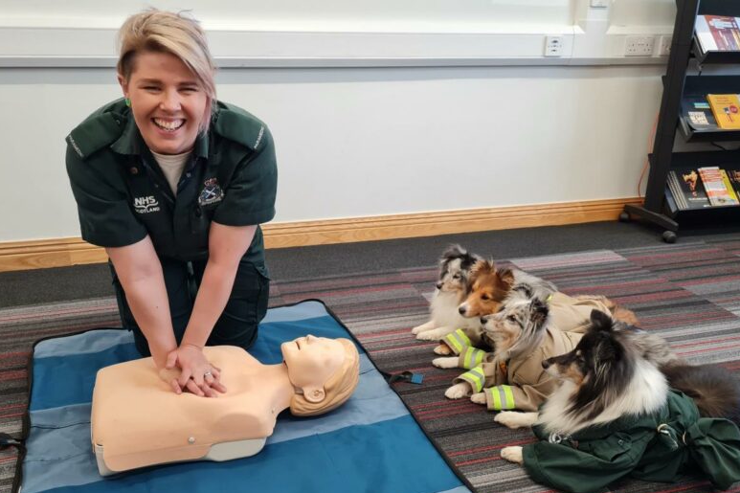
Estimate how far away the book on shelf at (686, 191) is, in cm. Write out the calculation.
Opposite edges: (670, 171), (710, 206)
Real size ≈ 30.6 cm
Size in the image = √((710 − 670)² + (206 − 171)²) = 53 px
Focal length ≈ 630 px
Depth = focal length × real size ÷ size in the image = 630 × 30.6 ÷ 53 = 363.7 cm
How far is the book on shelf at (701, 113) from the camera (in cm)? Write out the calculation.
Opposite edges: (699, 94), (699, 131)
Real size ≈ 20.6 cm
Size in the image = 131 − 94 = 37 px
Depth = focal length × real size ÷ size in the image = 630 × 20.6 ÷ 37 = 350.8 cm
